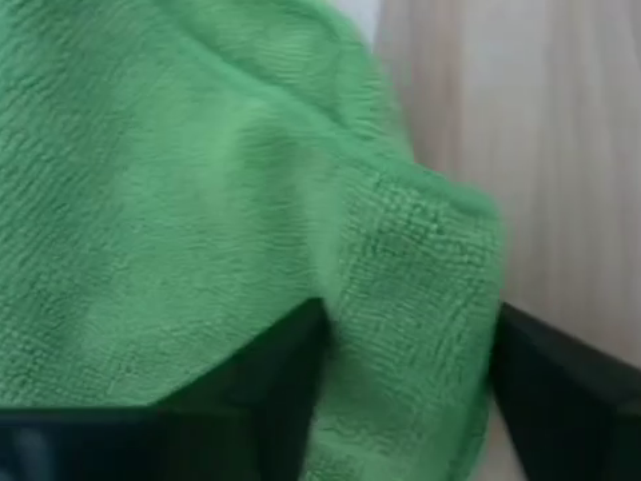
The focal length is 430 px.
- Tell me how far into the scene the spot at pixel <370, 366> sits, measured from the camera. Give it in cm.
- Approx. 9.3 cm.
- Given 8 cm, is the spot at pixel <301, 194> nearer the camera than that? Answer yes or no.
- No.
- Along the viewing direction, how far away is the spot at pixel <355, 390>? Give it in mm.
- Approx. 96 mm.
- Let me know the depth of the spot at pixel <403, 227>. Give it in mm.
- Approx. 88 mm.
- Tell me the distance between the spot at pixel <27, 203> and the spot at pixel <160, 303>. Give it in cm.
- Approx. 4.0 cm.
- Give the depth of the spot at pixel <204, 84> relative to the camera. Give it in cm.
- Approx. 11.0 cm.
